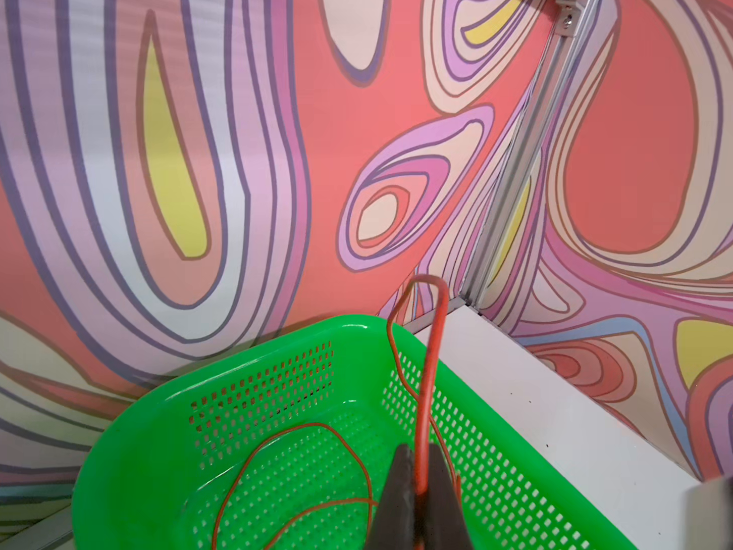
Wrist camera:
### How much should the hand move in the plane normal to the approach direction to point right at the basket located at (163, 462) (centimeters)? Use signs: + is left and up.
+18.9, -14.9

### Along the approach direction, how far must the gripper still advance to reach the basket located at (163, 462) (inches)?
4.4

